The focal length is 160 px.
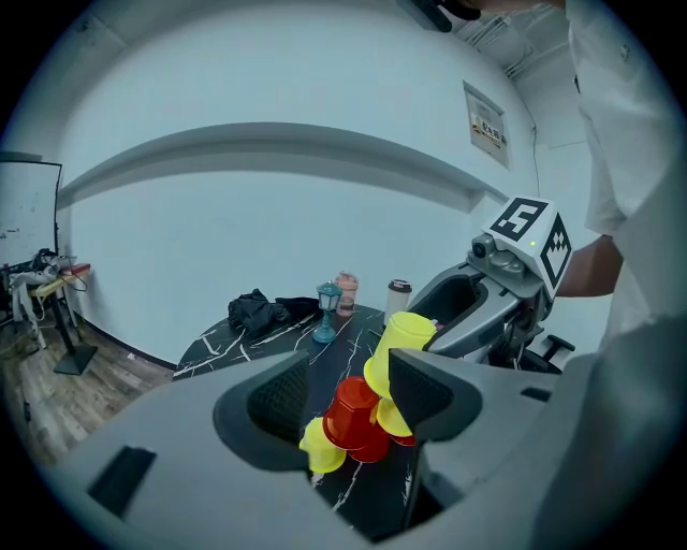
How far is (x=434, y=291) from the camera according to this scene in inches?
7.42

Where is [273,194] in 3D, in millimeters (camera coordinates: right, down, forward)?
(-339, -358, 675)

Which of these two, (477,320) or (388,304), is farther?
(388,304)

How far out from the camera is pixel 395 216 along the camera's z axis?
2.609 feet

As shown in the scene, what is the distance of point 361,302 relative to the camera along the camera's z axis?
863 millimetres

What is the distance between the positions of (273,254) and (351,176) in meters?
0.53

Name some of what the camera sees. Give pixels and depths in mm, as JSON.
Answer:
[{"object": "paper coffee cup", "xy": [399, 301], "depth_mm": 562}, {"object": "teal lantern", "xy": [329, 313], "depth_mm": 487}, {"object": "pink bottle", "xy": [347, 289], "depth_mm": 641}, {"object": "black cloth", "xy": [258, 310], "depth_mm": 478}]

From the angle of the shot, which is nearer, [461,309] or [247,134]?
[461,309]

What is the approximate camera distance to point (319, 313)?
0.67m

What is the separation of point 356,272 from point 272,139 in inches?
30.63

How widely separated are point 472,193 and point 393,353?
121.1 centimetres

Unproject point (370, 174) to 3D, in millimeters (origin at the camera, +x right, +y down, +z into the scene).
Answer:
(123, -484, 729)

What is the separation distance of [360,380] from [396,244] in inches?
29.67

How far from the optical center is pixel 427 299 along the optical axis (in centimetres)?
18.7

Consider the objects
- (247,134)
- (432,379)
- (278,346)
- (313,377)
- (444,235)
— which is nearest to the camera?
(432,379)

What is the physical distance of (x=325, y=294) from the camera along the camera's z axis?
447mm

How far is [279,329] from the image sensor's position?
1.663 feet

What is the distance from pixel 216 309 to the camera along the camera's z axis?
741 millimetres
